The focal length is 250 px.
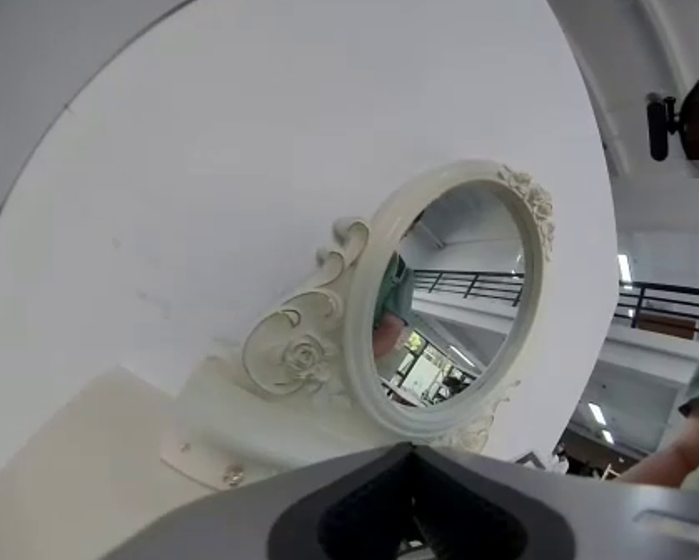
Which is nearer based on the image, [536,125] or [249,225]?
[249,225]

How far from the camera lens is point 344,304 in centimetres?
40.7

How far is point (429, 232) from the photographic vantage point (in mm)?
499

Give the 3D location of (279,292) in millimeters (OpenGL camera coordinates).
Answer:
(-114, -19, -416)

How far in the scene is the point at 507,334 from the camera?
1.991 ft

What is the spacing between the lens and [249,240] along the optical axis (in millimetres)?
400

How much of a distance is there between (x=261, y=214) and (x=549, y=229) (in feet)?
2.269

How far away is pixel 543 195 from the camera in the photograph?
0.531 meters

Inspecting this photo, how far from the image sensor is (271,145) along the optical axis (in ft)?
1.318

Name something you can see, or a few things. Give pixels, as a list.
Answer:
- ornate white oval mirror [444, 305]

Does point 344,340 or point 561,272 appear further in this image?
point 561,272

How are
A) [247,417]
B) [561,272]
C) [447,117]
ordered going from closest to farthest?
[247,417], [447,117], [561,272]

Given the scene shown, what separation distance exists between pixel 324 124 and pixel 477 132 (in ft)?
1.213

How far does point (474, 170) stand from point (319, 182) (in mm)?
316

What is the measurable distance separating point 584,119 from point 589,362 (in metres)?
1.189

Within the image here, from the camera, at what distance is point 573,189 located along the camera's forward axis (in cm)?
69.3

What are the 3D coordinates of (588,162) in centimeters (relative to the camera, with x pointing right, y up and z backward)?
(96.7, 56.1, -75.0)

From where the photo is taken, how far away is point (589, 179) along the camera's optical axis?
0.755 metres
